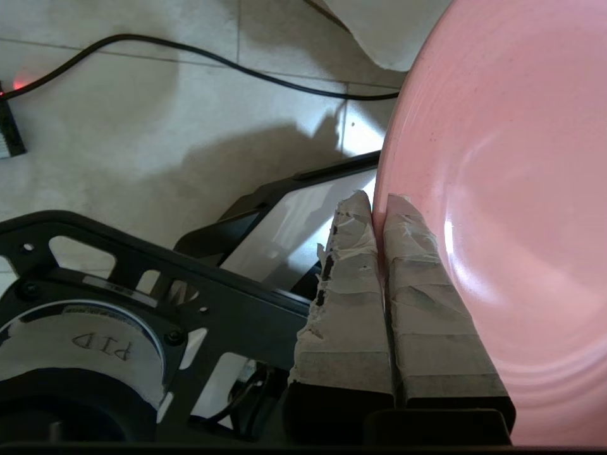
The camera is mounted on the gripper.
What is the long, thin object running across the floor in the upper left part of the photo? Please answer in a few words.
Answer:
A black cable
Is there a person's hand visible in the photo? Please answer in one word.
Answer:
No
Which lies at the greater depth: the point at [212, 110] or the spot seen at [569, 208]?
Answer:
point at [212, 110]
Which is further off, the point at [345, 116] or the point at [501, 162]?
Answer:
point at [345, 116]
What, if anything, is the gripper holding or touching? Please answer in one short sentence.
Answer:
The gripper appears to be gripping the rim of a round pink dish or basin.
Depth-wise, which is further back, the point at [521, 225] or the point at [459, 59]?
Answer:
point at [521, 225]
